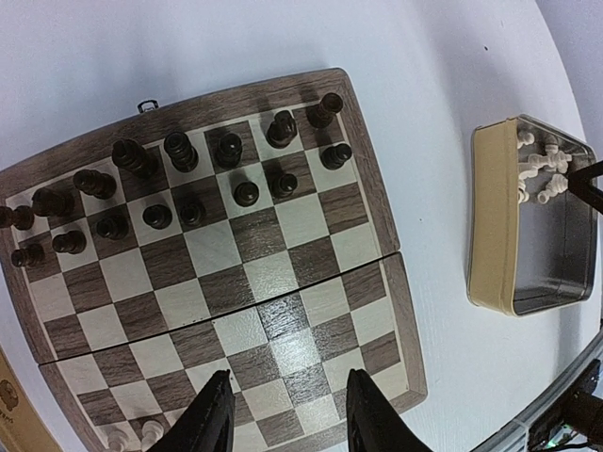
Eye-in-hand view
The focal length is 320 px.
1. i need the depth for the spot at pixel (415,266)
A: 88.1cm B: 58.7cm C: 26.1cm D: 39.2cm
C
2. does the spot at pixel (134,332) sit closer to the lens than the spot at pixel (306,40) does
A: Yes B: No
A
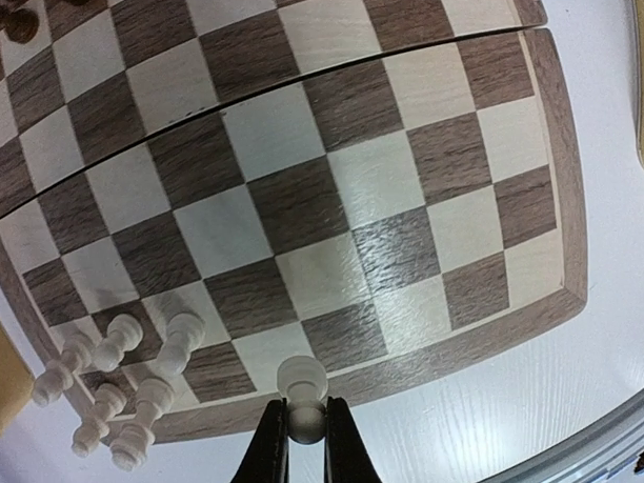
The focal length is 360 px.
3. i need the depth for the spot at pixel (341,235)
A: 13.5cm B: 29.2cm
A
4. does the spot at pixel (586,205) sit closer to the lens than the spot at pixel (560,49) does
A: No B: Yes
A
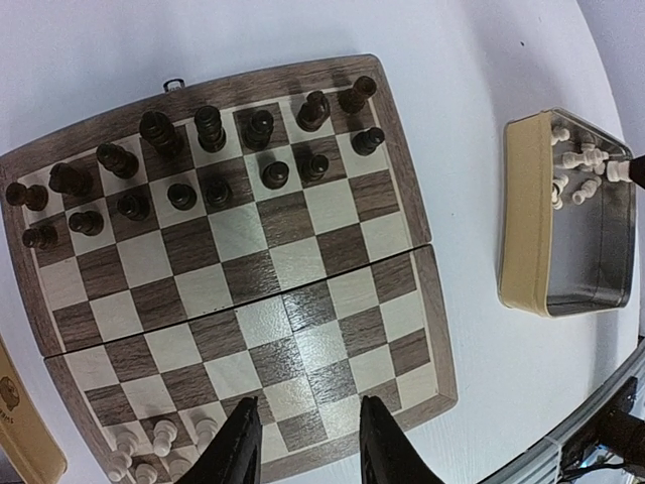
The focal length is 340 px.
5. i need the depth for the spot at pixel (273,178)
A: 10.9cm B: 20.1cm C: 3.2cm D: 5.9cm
B
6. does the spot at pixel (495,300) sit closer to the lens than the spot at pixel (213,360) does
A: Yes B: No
B
